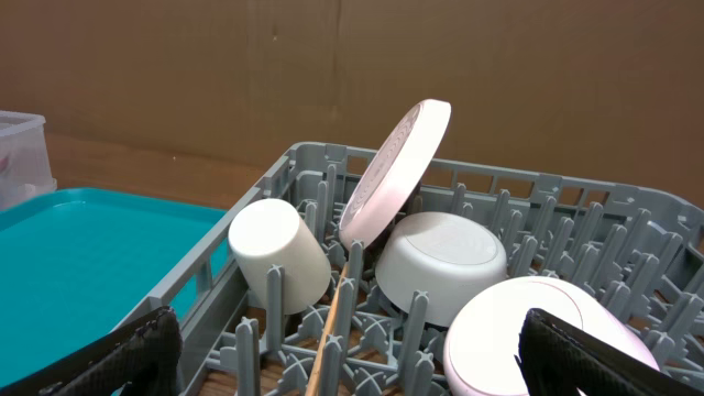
1. Any idea how far pixel [531, 152] is from pixel [260, 134] in inches?
around 18.0 in
2. Next, the distance between pixel [593, 19] and pixel [362, 108]. (in inches)
around 13.2 in
3. Please compare pixel [383, 222] and pixel [531, 152] and say which is nearer to the camera.
pixel [383, 222]
4. How far into the scene is pixel [662, 319], counting from the camera in inches?
around 13.9 in
5. Checking: how far is pixel [593, 19] from my camera right now in inches?
around 18.5 in
6. what is distance between pixel [677, 202] and pixel [383, 222]
(in inches)
around 16.0 in
7. Which is closer to where the photo was taken from, pixel [362, 108] or pixel [677, 202]?
pixel [677, 202]
8. Is the gap between the camera and pixel [260, 134] smaller than 20 in? Yes or no?
no
